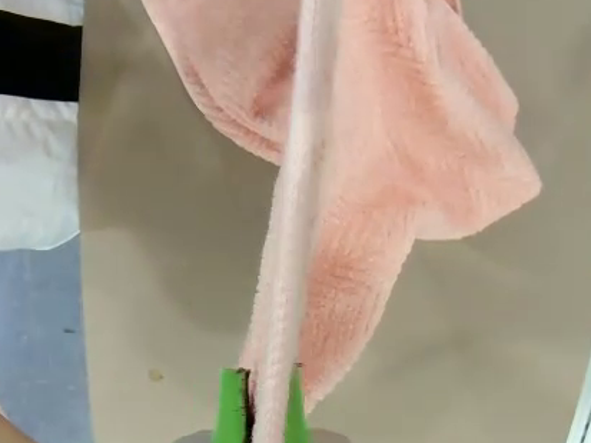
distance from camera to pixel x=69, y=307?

Its depth is about 65 inches.

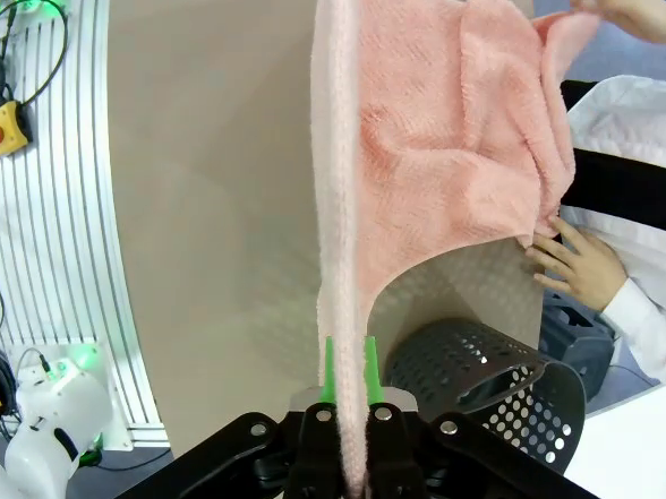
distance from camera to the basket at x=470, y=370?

Its depth is about 15 inches.

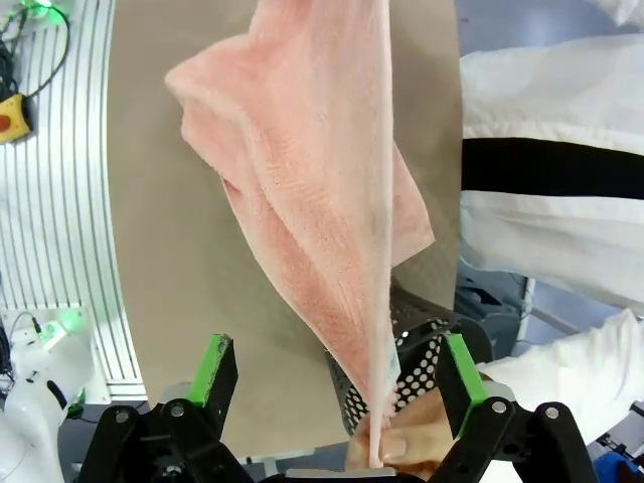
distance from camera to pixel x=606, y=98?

Its depth is about 13 inches.

